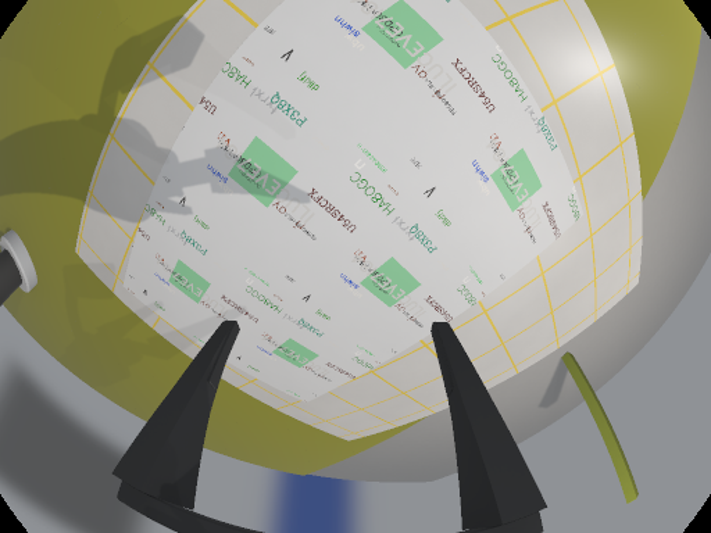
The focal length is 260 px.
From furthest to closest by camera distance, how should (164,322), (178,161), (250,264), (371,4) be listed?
(164,322)
(250,264)
(178,161)
(371,4)

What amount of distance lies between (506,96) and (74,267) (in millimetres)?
371

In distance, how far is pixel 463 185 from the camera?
127 millimetres

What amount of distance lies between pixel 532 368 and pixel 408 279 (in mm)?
2295

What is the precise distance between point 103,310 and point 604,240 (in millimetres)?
471

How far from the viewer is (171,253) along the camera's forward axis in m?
0.15

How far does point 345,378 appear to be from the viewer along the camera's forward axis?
217 millimetres

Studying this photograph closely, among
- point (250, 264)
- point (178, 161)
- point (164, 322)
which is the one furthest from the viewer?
point (164, 322)

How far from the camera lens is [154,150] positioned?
11.0 centimetres

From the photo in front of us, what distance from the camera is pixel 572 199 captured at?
0.416 ft

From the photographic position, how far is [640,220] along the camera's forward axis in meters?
0.13

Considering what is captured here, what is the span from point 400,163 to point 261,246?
89 millimetres

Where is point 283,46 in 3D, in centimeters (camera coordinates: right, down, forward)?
(-3.3, -10.2, 8.8)

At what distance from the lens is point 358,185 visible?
128 millimetres

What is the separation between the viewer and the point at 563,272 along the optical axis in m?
0.16

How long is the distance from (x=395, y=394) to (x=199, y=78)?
28.9 cm

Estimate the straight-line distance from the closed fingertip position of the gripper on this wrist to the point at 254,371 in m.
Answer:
0.17

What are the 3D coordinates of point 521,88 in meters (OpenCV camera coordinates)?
(0.086, -0.093, 0.095)

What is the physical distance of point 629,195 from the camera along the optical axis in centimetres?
12.0

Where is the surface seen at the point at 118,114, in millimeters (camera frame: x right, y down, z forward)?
(-144, -92, 93)

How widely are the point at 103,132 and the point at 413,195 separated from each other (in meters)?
0.20

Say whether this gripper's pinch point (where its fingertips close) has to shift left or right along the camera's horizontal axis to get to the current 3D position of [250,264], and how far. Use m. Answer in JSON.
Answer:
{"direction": "left", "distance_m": 0.056}

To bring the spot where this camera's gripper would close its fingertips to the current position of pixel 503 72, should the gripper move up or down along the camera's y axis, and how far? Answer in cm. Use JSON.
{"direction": "up", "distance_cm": 11.8}

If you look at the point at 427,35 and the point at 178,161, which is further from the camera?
the point at 178,161

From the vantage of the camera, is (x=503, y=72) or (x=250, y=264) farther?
(x=250, y=264)

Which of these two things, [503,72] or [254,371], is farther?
[254,371]

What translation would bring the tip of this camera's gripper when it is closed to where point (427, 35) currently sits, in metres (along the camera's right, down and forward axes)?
(0.041, -0.127, 0.001)
